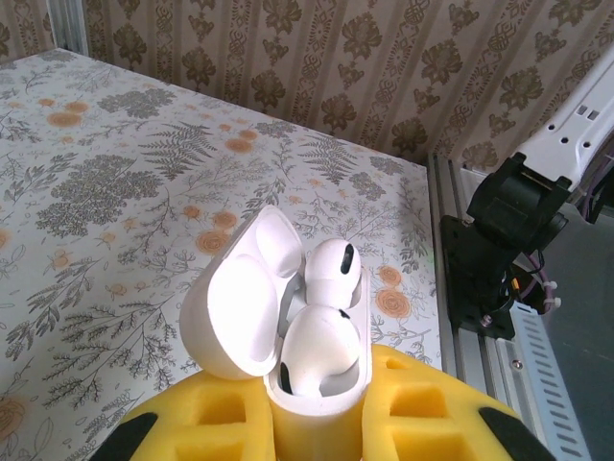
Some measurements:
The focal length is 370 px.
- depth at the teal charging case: Not in the image
